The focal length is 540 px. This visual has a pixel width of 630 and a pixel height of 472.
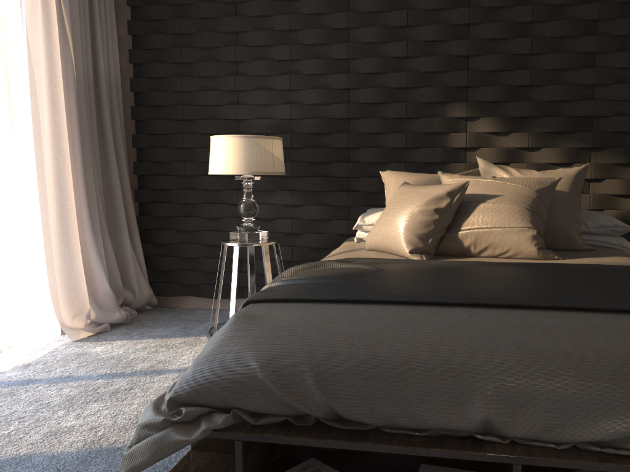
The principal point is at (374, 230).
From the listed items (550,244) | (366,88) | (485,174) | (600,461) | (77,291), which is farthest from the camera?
(366,88)

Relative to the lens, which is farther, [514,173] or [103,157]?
[103,157]

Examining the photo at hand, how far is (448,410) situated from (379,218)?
1.39 m

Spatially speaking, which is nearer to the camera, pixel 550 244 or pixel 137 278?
pixel 550 244

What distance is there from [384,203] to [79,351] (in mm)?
2061

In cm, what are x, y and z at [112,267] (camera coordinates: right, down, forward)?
(-175, 25, 361)

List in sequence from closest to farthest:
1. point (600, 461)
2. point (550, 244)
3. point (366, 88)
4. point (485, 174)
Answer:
1. point (600, 461)
2. point (550, 244)
3. point (485, 174)
4. point (366, 88)

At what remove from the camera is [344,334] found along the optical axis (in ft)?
5.42

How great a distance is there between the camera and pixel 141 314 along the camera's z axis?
12.7 ft

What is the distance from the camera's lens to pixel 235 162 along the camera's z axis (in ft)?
10.2

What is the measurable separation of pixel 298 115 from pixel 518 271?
2139mm

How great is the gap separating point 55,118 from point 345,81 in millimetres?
1774

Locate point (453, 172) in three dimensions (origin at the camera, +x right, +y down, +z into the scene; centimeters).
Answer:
(53, -39, 362)

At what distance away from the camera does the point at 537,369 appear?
1.51 m

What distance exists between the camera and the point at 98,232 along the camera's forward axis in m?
3.50

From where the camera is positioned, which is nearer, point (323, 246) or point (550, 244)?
point (550, 244)

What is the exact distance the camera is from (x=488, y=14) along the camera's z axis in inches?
138

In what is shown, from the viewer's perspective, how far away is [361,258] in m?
2.40

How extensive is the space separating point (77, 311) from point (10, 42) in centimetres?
157

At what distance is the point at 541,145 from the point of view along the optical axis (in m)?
3.52

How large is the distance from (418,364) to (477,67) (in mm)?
2527

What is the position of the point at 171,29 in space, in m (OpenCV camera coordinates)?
(-1.42, -1.41, 3.81)

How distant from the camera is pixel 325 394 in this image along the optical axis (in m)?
1.57
